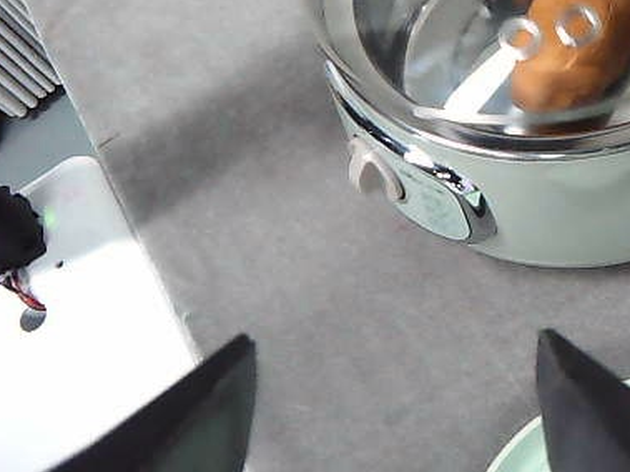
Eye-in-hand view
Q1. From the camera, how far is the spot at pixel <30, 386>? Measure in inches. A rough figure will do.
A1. 20 inches.

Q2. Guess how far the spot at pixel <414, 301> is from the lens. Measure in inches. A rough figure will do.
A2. 17 inches.

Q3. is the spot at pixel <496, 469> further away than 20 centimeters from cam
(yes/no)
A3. Yes.

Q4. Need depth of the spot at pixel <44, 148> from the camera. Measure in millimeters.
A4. 1682 millimeters.

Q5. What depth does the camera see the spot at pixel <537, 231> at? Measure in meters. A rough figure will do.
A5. 0.35 meters.

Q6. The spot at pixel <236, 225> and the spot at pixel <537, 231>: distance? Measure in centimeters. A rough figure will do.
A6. 21 centimeters.

